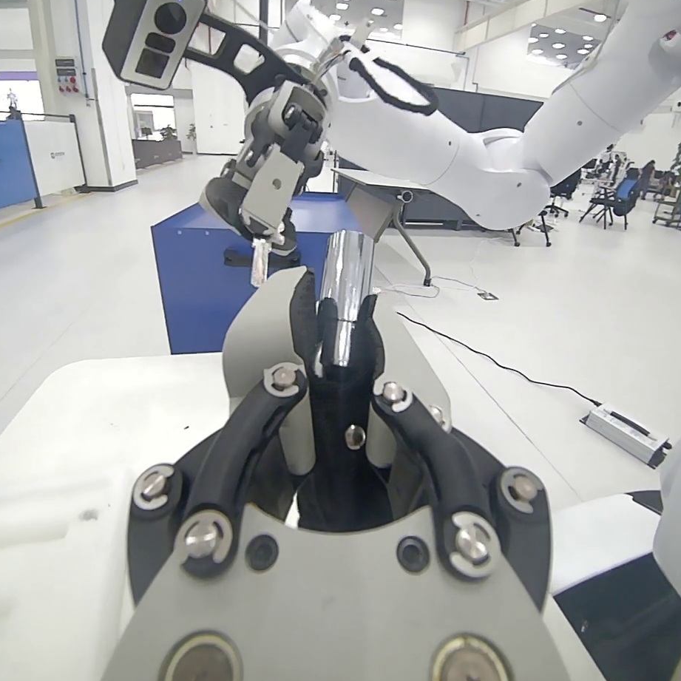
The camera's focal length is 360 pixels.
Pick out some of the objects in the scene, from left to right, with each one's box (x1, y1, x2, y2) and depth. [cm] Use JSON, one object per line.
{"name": "blue metal cabinet", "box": [152, 193, 359, 354], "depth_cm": 66.8}
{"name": "office chair", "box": [579, 177, 640, 230], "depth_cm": 559.1}
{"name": "silver power strip", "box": [581, 404, 672, 468], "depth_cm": 128.0}

